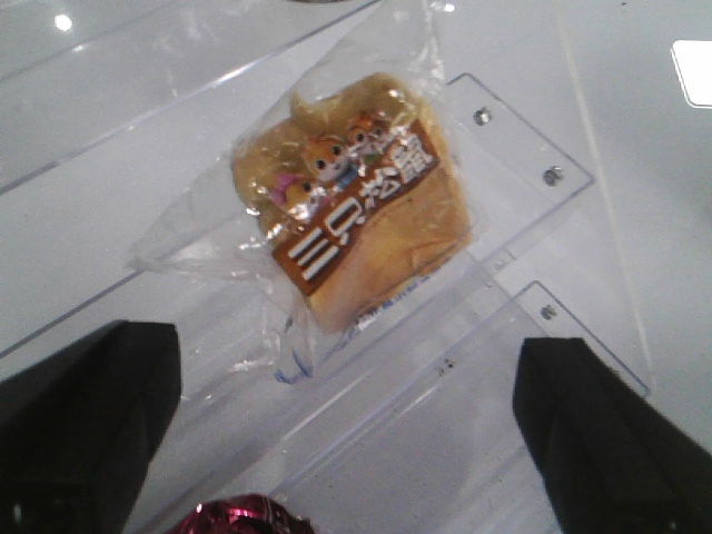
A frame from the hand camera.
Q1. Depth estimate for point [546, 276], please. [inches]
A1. It's roughly 13.7 in from the lens.

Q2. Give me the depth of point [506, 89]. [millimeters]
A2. That's 426 mm.

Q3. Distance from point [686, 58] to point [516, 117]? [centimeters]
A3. They're about 15.7 cm apart.

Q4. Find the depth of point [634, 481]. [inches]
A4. Looks like 2.8 in.

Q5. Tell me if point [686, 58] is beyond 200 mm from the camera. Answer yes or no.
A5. yes

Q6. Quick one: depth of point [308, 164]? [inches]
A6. 7.0 in from the camera.

